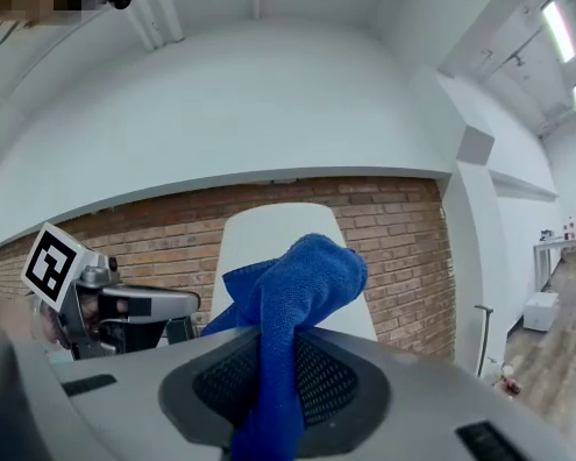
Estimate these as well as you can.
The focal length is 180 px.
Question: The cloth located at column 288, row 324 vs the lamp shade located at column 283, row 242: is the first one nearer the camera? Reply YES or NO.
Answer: YES.

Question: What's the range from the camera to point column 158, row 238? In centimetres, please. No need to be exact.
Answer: Estimated at 72 centimetres.

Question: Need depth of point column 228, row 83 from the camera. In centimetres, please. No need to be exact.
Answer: Point column 228, row 83 sits about 77 centimetres away.

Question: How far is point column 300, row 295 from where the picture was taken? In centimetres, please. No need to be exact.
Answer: Somewhere near 10 centimetres.

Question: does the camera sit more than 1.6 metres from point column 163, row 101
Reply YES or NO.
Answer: NO.

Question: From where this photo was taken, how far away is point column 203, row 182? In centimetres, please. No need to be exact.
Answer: Approximately 69 centimetres.

